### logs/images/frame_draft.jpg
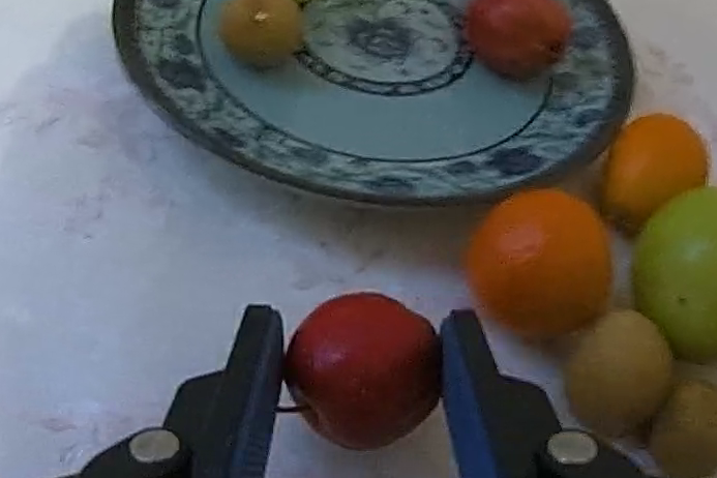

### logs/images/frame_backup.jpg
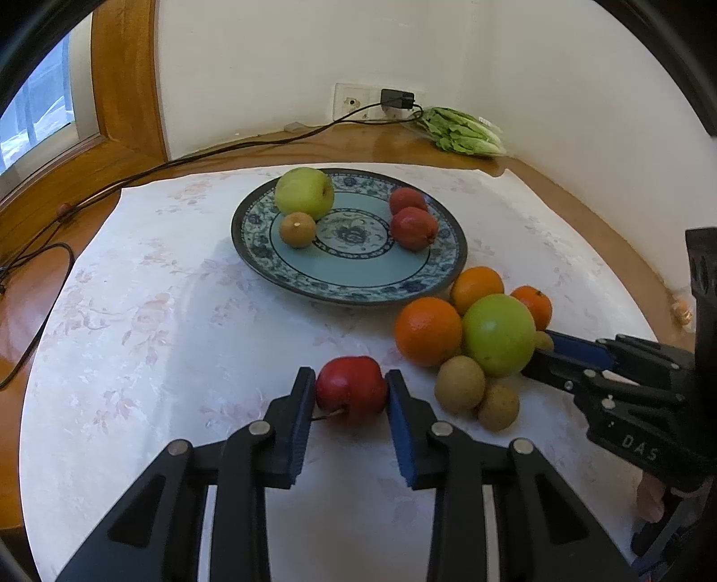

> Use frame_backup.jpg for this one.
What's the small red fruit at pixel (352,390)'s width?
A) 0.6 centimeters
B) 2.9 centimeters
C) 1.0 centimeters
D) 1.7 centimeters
B) 2.9 centimeters
